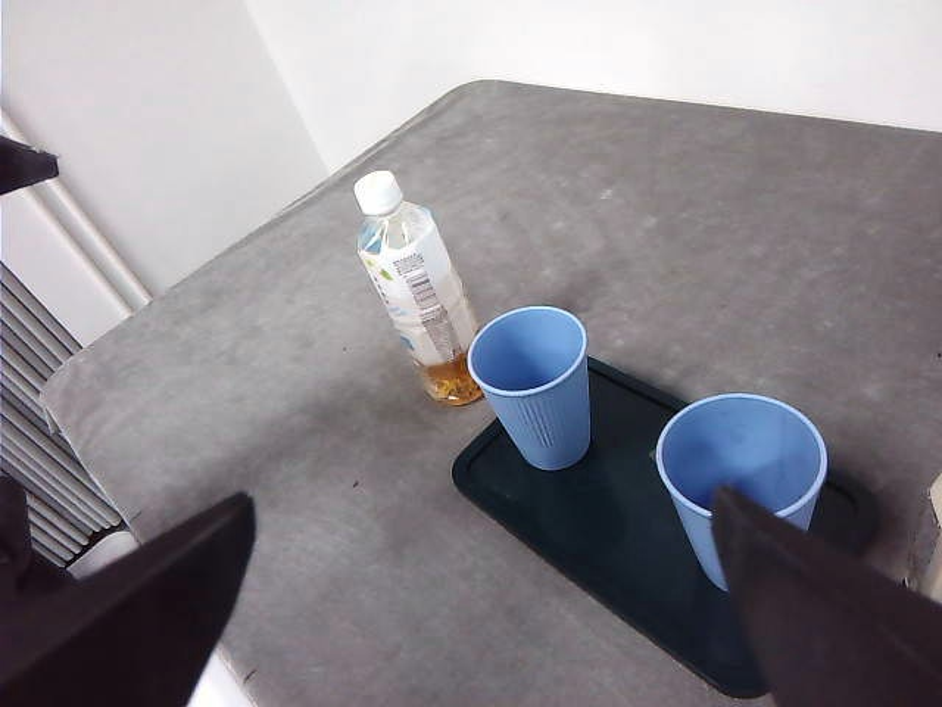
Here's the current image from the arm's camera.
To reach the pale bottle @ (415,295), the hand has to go left.
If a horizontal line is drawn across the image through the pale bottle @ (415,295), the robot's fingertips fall below it.
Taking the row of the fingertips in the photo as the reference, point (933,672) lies below it.
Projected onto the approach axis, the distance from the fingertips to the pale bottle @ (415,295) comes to 36.4 centimeters.
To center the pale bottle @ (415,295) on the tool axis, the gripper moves 4.9 centimeters to the left and 6.5 centimeters down.
